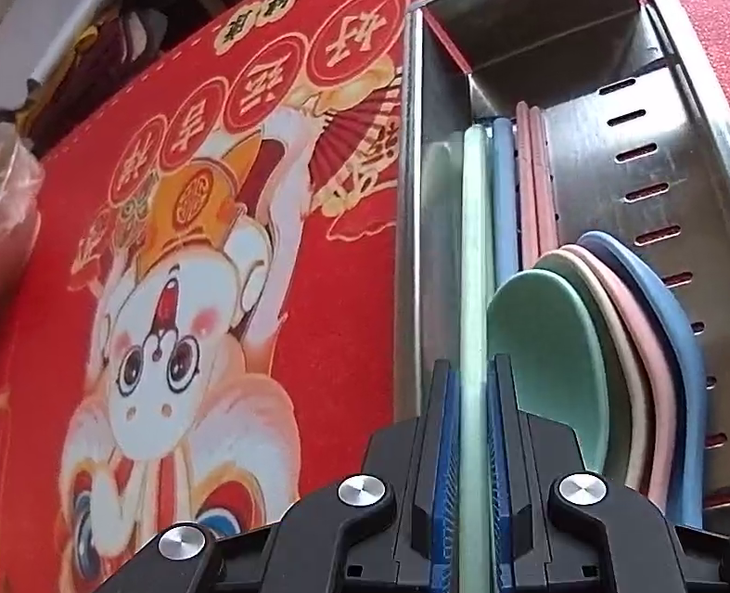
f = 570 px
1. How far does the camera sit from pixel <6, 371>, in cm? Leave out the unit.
45.4
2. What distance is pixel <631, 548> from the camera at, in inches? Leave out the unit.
2.5
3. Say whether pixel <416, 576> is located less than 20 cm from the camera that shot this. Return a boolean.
true
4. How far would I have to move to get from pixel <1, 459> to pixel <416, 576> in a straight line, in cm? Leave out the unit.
47.3
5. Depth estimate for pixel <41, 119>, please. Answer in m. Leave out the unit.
0.718
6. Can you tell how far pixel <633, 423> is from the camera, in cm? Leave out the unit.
11.5
